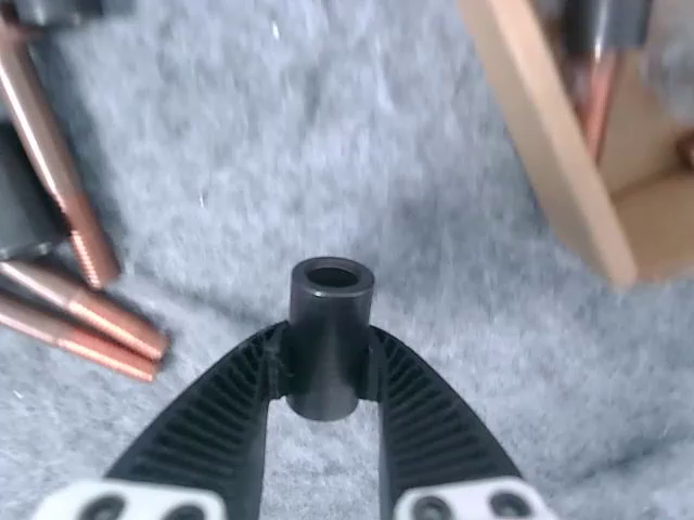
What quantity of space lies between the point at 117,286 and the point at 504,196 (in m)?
0.119

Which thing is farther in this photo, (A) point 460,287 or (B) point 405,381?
(A) point 460,287

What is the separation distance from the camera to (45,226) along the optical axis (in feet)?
0.436

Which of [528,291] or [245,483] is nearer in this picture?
[245,483]

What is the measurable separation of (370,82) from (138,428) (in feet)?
0.451

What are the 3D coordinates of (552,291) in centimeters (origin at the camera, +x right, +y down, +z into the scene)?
(6.5, 1.1, 15.2)

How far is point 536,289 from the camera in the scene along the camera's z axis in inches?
5.99

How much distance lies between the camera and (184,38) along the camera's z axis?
0.420ft

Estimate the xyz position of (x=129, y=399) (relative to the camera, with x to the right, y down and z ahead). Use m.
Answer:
(-0.072, 0.048, 0.166)

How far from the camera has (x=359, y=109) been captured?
134mm

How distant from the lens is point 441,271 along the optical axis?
0.492 feet

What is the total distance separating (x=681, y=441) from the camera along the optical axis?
0.563ft

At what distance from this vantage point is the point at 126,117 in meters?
0.135

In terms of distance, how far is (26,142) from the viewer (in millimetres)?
129

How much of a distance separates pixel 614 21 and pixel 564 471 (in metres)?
0.147

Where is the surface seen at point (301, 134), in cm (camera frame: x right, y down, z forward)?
(-1.1, -3.4, 13.6)

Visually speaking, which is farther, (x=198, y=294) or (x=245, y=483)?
(x=198, y=294)

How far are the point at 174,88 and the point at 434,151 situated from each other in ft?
0.239

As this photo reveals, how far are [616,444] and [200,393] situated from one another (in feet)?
0.489

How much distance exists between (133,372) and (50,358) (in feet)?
0.100

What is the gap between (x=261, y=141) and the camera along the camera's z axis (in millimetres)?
137
